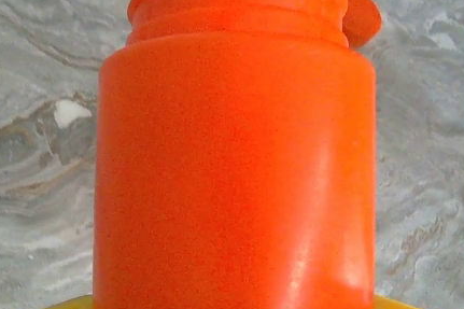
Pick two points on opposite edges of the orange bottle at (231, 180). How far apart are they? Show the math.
Real span ≈ 4.7 cm
Edges: (96, 180), (375, 180)
Span in the image = 375 − 96 = 279 px
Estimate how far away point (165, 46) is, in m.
0.06
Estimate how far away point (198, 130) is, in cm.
6.1
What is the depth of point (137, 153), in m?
0.06
